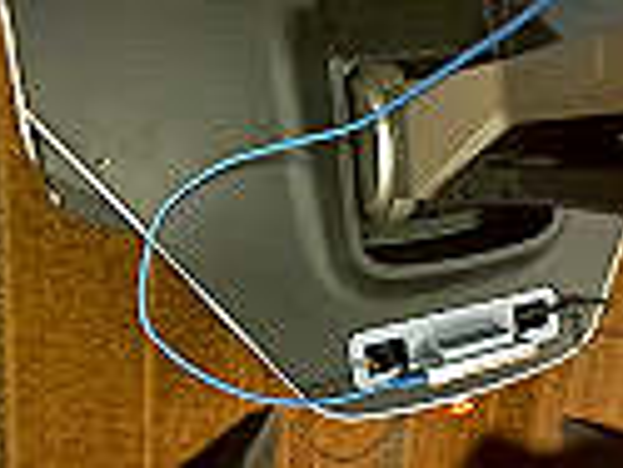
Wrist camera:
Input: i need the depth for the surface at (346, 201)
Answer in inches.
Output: About 13.8 in
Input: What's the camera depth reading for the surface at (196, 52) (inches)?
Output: About 14.0 in
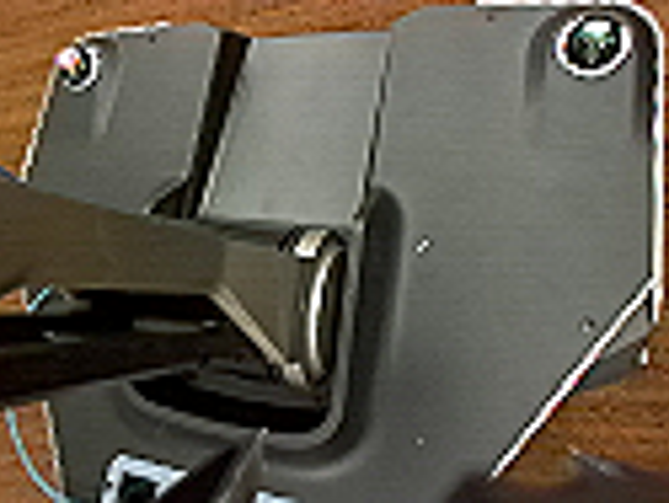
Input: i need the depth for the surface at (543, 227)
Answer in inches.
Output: About 15.4 in
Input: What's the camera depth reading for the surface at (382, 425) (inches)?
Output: About 15.4 in
